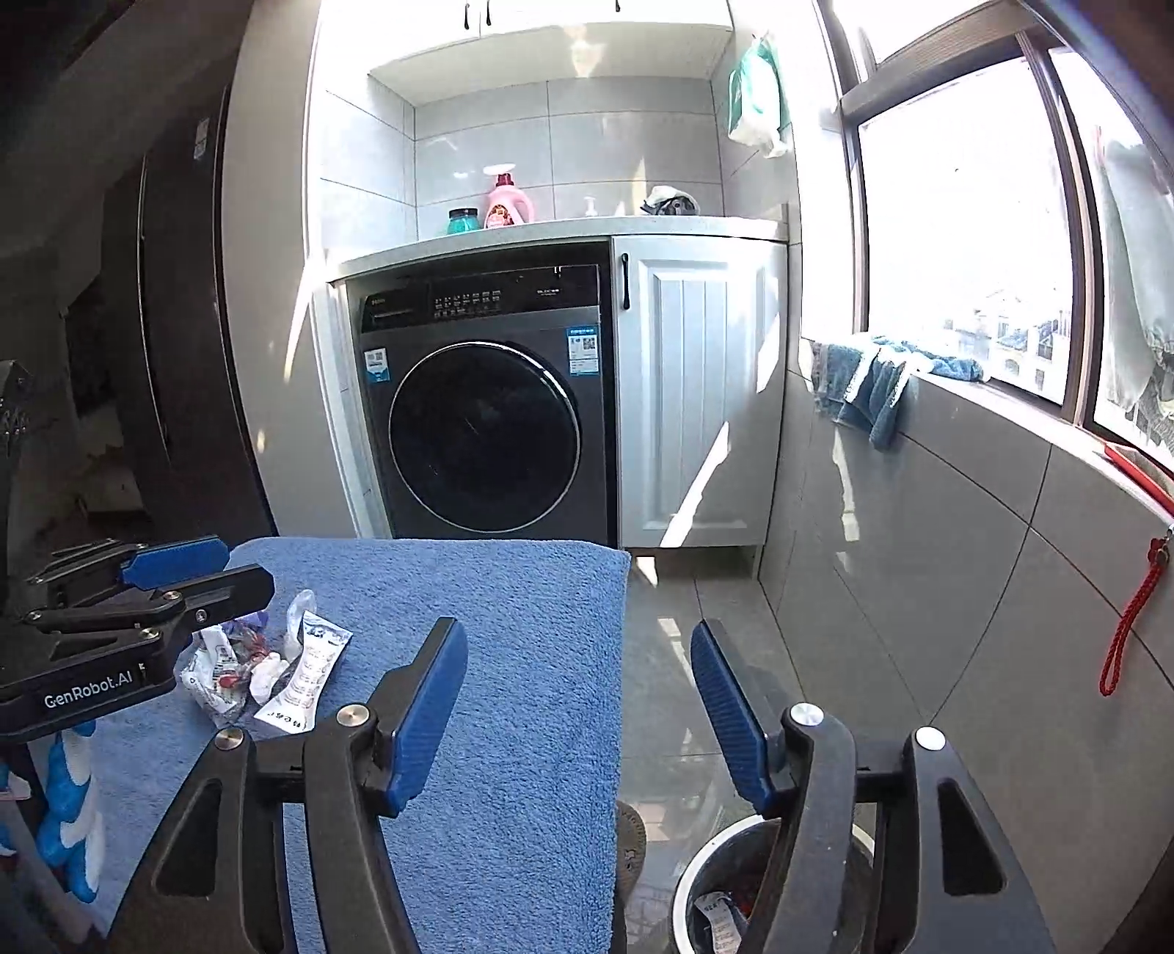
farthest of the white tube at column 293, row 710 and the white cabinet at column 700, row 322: the white cabinet
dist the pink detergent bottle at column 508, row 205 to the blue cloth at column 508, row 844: 1601 mm
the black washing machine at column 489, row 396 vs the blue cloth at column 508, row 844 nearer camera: the blue cloth
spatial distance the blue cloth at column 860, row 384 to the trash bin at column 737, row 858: 674 mm
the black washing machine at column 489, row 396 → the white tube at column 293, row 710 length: 822 mm
